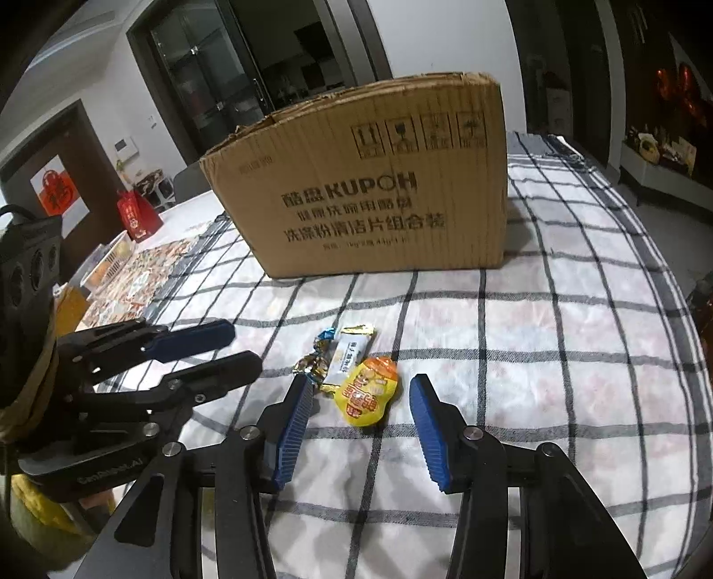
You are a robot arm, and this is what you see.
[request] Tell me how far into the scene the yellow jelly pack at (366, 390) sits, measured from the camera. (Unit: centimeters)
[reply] Approx. 15.9 cm
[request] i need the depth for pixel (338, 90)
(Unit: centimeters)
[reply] Approx. 244.3 cm
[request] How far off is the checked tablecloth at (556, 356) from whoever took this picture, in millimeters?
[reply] Approx. 148 mm
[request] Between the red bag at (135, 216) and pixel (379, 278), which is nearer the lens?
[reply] Pixel (379, 278)
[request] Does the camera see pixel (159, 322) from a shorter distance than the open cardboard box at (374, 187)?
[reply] No
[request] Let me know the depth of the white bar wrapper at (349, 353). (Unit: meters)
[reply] Approx. 0.188 m
